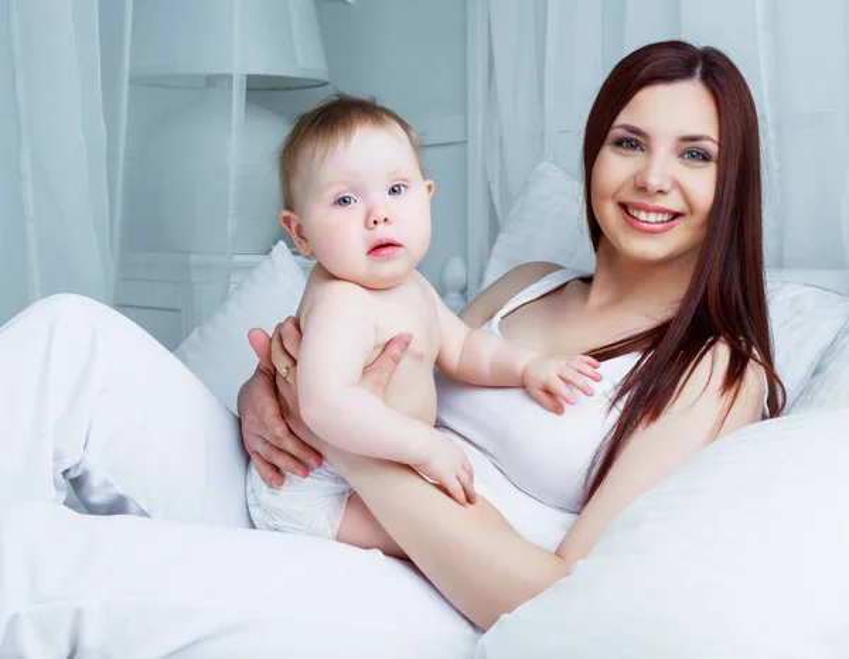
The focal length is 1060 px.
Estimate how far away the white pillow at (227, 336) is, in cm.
193.8
